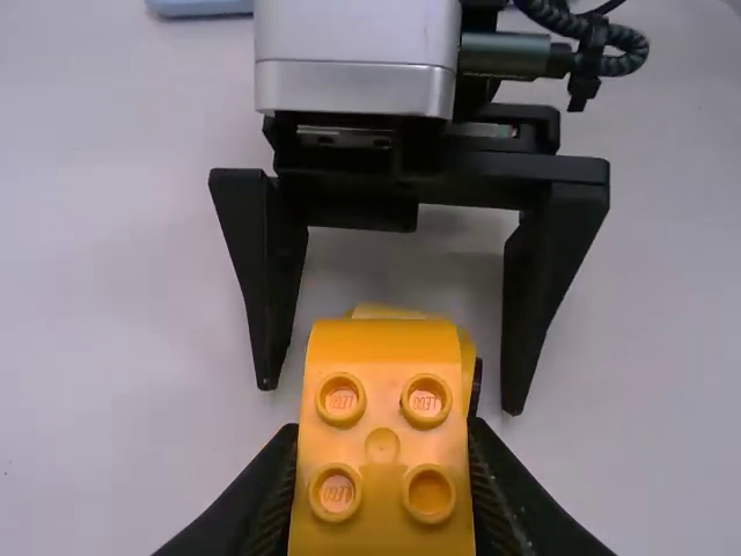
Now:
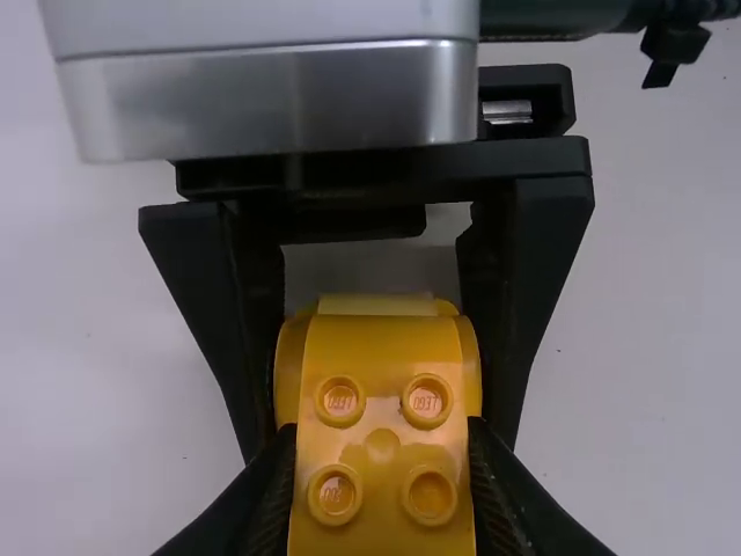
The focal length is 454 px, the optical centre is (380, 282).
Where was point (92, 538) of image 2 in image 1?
[159, 496]
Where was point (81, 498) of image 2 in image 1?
[153, 466]
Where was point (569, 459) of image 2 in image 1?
[552, 459]
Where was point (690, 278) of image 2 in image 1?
[670, 313]
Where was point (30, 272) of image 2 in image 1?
[126, 295]
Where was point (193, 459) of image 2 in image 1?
[240, 441]
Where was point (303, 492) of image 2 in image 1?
moved
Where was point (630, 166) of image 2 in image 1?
[619, 219]
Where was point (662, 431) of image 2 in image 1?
[638, 440]
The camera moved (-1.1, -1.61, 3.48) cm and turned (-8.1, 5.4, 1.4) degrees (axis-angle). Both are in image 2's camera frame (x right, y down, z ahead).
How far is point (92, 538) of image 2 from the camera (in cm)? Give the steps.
Same point in image 1: (159, 496)
Lens distortion: small
Without the rotation = (159, 496) rotated by (8.1, -5.4, -1.4) degrees = (122, 436)
Parallax in y = 436 - 538 = -102 px
Pixels from centre = 436 - 282 = 154 px
Depth = (focal length * move down - pixels from centre * move ahead) / parallax = (454 * (-1.61) - 154 * 3.48) / (-102) = (-730.94 - 535.92) / (-102) = -1266.86 / (-102) = 12.4 cm
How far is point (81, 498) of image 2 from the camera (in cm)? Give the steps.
Same point in image 1: (153, 466)
Lens distortion: small
Without the rotation = (153, 466) rotated by (8.1, -5.4, -1.4) degrees = (113, 408)
Parallax in y = 408 - 498 = -90 px
Pixels from centre = 408 - 282 = 126 px
Depth = (focal length * move down - pixels from centre * move ahead) / parallax = (454 * (-1.61) - 126 * 3.48) / (-90) = (-730.94 - 438.48) / (-90) = -1169.42 / (-90) = 13.0 cm
